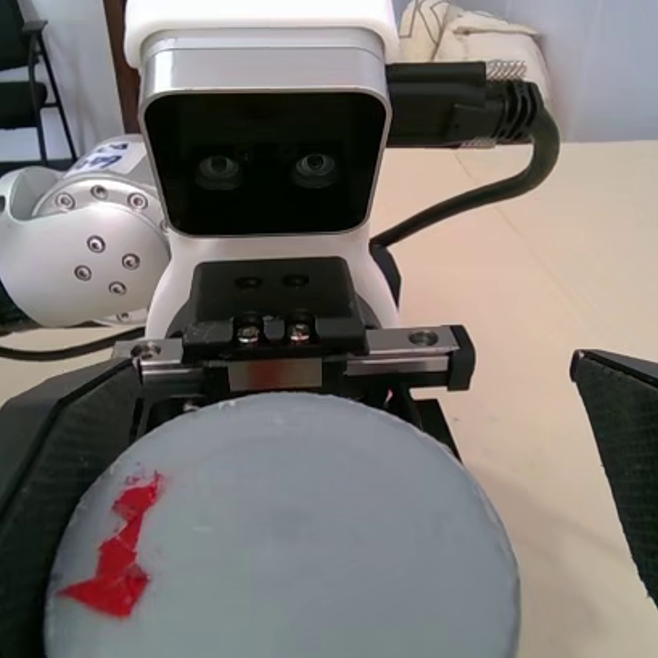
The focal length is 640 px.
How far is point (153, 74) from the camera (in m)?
0.102
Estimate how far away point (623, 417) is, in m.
0.089
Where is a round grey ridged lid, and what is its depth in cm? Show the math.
Position in the image: (327, 562)
Endpoints: (60, 550), (510, 550)
Apparent size = 510 - 60 = 450 px
Real size ≈ 4.9 cm
Depth = focal length · real size / apparent size = 640 · 4.9 / 450 = 7.0 cm
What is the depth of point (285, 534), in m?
0.068
